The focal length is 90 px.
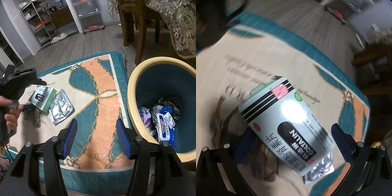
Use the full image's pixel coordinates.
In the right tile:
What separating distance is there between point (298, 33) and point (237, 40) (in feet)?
1.567

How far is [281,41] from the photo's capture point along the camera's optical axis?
138 mm

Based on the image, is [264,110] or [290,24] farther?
[290,24]

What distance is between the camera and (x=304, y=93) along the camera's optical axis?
145 mm

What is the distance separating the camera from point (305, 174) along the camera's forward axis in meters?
0.120

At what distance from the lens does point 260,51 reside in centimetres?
12.4

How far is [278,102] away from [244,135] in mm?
54

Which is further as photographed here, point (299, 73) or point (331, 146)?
point (299, 73)

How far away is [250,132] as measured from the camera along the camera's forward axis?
0.093 m

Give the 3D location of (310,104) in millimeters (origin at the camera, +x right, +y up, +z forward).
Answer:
(26, -11, 147)

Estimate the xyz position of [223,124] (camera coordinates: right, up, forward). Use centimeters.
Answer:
(-9.3, -3.4, 9.3)

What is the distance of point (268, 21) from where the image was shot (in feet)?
0.430

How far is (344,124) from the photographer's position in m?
0.175

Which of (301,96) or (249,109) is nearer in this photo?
(249,109)

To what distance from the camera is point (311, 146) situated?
10.8 cm

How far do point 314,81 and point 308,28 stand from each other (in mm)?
579

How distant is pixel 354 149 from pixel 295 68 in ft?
0.446
